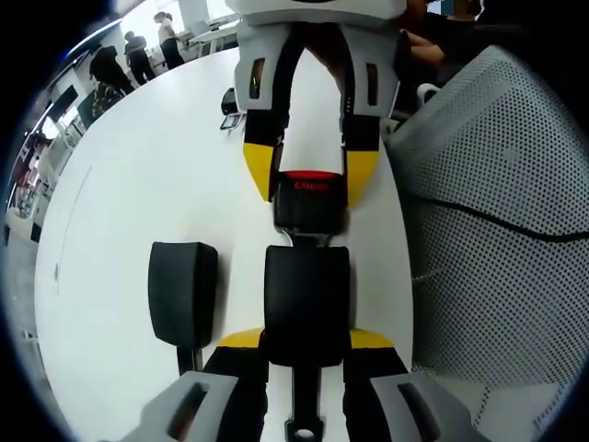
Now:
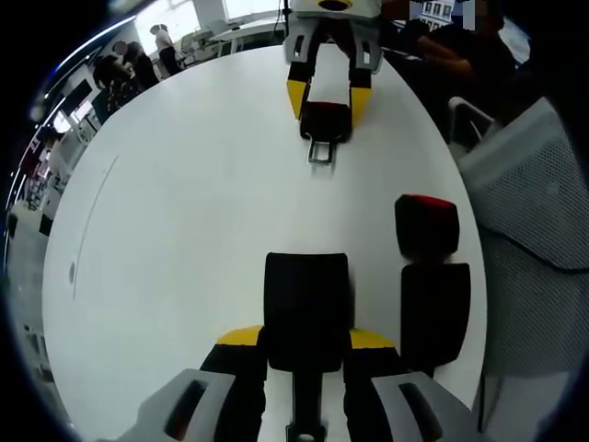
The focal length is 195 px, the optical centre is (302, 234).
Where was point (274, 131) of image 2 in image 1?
[196, 133]
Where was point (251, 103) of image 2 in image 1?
[188, 109]
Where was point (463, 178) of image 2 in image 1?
[395, 155]
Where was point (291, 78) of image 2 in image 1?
moved
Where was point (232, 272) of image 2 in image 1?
[146, 257]
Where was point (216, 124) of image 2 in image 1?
[158, 132]
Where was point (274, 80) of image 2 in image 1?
[215, 83]
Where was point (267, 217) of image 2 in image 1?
[172, 211]
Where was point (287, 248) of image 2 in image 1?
[182, 236]
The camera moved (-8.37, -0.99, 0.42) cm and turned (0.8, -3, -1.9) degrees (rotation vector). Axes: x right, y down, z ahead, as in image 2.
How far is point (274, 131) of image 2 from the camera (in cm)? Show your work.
Match in image 1: (196, 133)
Lens distortion: too large to triangulate
Depth by eye ≈ 19.1 cm
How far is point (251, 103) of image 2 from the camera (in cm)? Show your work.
Match in image 1: (188, 109)
Lens distortion: too large to triangulate
Depth by eye ≈ 21.9 cm
